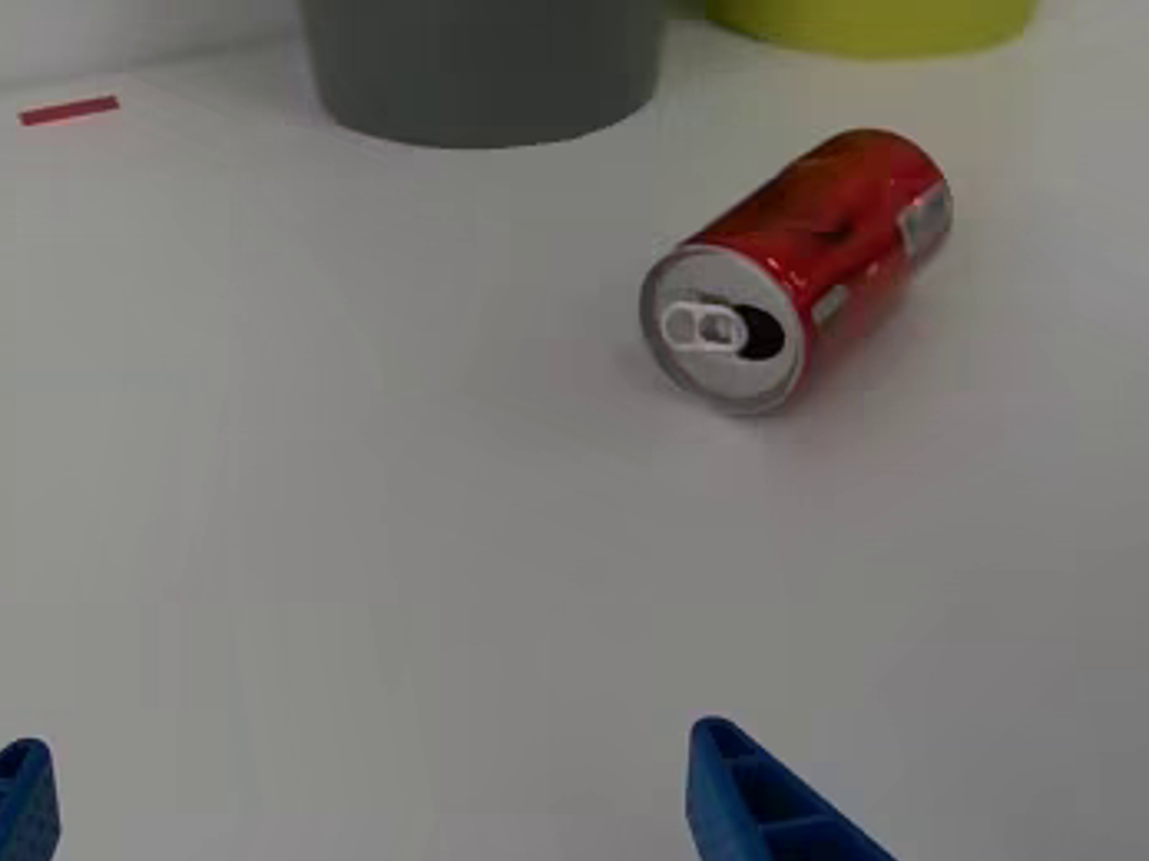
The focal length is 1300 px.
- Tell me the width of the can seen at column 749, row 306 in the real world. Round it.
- 0.05 m
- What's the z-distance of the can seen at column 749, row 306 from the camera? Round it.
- 0.36 m
